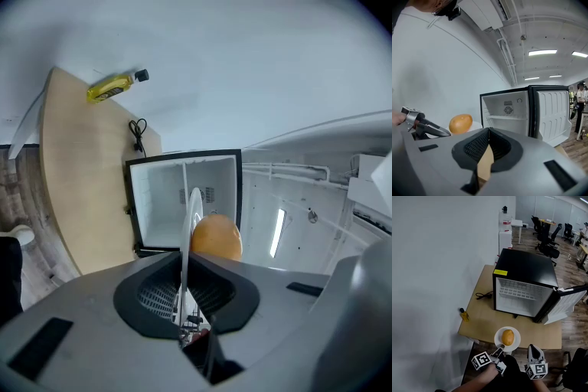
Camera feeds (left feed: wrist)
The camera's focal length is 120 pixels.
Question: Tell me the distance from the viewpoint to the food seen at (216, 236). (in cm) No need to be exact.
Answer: 12 cm

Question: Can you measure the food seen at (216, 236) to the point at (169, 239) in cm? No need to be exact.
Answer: 43 cm

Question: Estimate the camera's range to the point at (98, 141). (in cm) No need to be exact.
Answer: 27 cm

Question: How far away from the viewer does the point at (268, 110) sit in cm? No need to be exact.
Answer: 57 cm

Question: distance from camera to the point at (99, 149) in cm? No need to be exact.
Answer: 28 cm

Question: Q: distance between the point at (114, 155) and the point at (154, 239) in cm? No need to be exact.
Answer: 39 cm

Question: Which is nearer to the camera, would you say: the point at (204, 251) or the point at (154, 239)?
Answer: the point at (204, 251)

